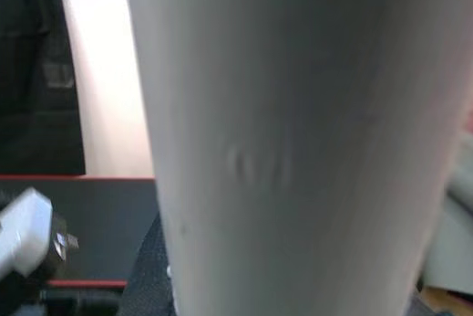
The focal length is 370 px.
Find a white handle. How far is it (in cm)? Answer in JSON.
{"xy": [302, 110], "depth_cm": 6.4}
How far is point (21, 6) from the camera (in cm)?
79.5
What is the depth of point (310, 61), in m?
0.06
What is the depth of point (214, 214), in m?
0.08
